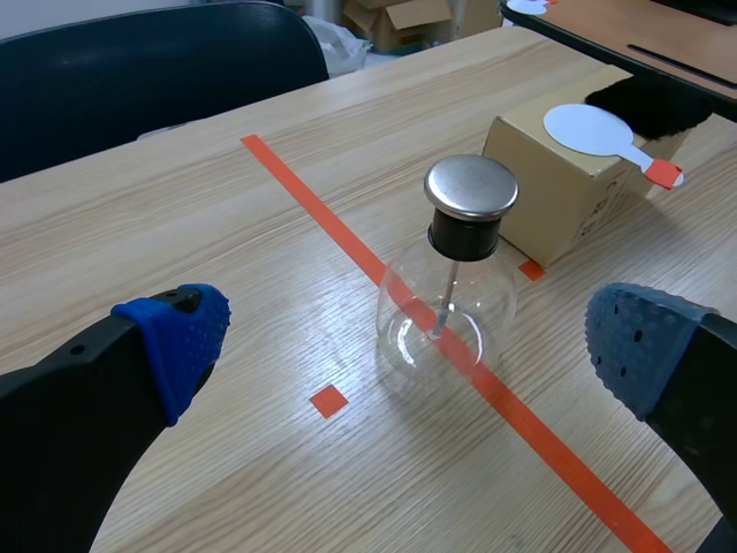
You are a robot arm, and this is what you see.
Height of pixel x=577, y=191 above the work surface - 8.2 centimeters
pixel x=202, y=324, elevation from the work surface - 21.6 centimeters
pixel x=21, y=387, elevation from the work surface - 24.2 centimeters
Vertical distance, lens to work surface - 30.0 centimeters
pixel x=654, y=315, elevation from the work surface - 23.6 centimeters
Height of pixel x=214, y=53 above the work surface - 3.3 centimeters
